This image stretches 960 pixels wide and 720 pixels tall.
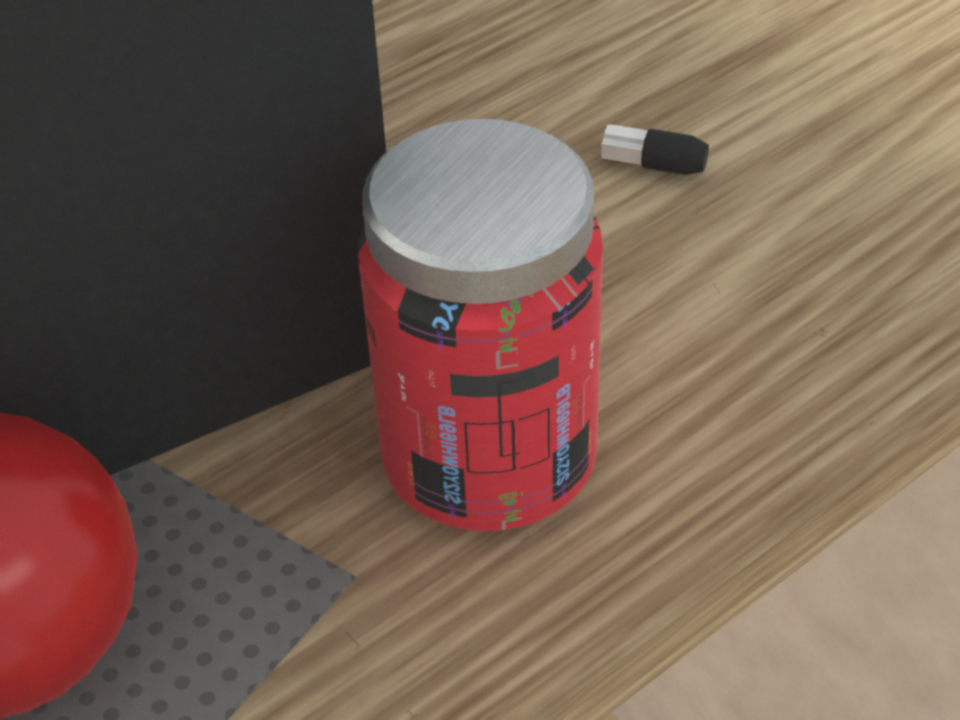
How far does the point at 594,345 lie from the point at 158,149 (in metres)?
0.128

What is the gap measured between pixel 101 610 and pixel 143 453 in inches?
3.66

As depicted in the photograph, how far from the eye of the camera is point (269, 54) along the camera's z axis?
437mm

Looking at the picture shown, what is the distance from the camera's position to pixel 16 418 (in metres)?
0.437

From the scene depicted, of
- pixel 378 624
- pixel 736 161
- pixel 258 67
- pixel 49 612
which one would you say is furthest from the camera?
pixel 736 161

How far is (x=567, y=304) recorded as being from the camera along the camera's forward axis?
429 millimetres

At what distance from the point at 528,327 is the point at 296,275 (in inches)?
3.79

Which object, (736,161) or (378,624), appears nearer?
(378,624)

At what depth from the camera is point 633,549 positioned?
0.483 m

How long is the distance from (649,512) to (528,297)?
9.9 cm

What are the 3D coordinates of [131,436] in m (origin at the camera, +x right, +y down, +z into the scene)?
(-0.105, 0.023, 0.501)

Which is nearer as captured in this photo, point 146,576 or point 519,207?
point 519,207

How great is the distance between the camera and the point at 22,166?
1.378 feet

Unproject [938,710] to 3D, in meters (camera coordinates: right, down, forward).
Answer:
(0.302, 0.231, 1.098)

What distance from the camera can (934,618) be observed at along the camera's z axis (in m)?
1.050

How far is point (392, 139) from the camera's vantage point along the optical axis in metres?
0.618

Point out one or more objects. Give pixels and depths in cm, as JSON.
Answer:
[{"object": "plug", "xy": [655, 149], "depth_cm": 59.1}]

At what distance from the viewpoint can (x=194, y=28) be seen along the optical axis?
1.377 feet
